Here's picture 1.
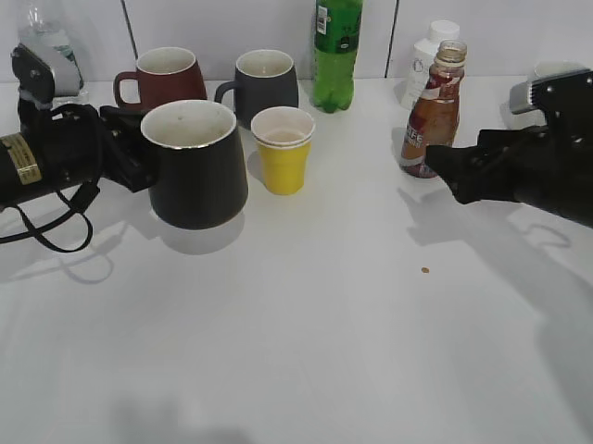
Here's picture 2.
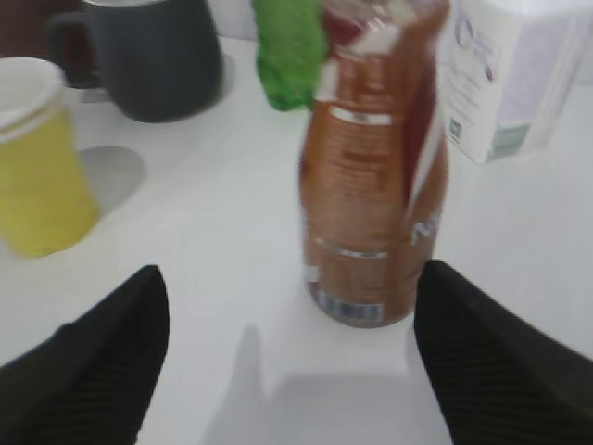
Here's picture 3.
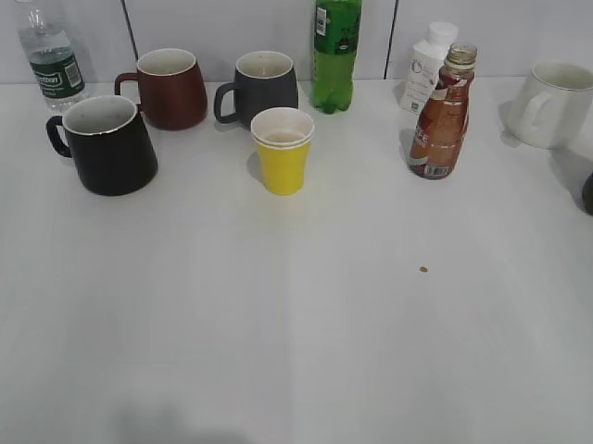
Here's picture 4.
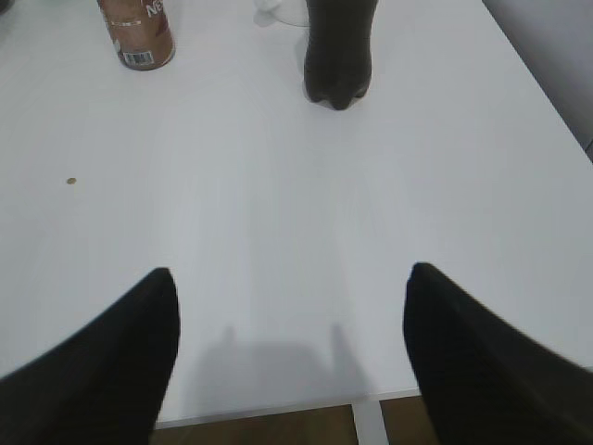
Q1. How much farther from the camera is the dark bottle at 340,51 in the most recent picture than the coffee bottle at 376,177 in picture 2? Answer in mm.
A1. 221 mm

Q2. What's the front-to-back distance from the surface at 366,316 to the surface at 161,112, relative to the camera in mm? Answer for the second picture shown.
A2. 132 mm

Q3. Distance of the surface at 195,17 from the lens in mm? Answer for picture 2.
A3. 284 mm

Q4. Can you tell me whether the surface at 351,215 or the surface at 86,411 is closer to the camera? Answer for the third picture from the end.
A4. the surface at 86,411

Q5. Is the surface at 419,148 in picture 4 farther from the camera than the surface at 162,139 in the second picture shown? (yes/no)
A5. yes

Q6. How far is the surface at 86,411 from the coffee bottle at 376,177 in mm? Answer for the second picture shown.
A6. 89 mm

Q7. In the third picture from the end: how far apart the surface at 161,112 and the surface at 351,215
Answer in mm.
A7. 210 mm

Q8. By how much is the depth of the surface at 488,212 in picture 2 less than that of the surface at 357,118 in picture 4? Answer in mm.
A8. 165 mm

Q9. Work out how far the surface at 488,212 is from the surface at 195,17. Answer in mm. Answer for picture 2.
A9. 207 mm

